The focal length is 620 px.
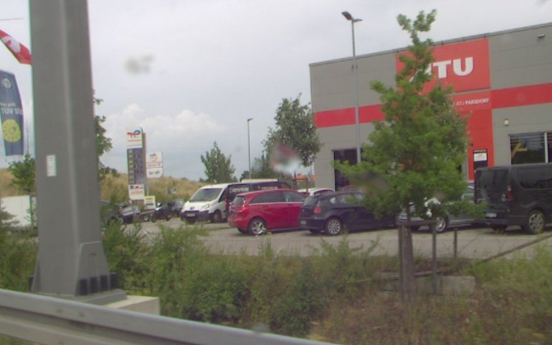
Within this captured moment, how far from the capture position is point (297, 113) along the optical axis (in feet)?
86.5

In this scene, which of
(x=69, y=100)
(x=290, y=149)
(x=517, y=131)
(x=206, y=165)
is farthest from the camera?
(x=206, y=165)

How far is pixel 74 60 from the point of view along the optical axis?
631cm

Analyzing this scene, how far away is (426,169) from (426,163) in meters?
0.39

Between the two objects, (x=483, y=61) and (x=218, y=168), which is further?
(x=218, y=168)

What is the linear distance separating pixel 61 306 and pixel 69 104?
1943 mm

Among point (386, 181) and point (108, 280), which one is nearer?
point (108, 280)

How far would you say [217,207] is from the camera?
30403mm

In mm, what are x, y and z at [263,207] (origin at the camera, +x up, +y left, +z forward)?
(-1258, 485, 22812)

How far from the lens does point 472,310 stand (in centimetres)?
1170

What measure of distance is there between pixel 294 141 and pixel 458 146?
6799 millimetres

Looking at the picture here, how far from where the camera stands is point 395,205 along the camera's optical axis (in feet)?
38.5

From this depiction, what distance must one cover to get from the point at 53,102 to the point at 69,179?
78 cm

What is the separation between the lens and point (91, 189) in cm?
640

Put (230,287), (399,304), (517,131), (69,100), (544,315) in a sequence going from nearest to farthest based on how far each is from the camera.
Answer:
(69,100) → (544,315) → (399,304) → (230,287) → (517,131)

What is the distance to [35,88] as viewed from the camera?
653cm

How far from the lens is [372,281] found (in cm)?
1342

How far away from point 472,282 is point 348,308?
8.44ft

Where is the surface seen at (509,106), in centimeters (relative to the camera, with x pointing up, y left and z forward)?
(348, -1283, 3395)

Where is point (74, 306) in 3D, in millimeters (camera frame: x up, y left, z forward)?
(-1261, 1978, 6096)

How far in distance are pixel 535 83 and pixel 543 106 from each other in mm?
1292

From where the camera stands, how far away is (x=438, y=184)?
11.0 m
